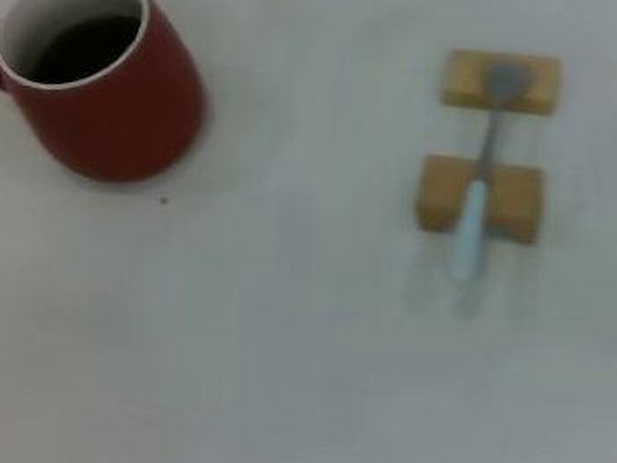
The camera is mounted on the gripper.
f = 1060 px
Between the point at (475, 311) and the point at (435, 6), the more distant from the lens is the point at (435, 6).
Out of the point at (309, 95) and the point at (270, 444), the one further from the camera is the point at (309, 95).
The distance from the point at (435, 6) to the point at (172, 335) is 245mm.
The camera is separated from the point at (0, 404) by 538mm.
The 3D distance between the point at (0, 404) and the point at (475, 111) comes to 288mm.
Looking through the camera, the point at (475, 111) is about 578mm away.
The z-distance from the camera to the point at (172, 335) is 540mm.
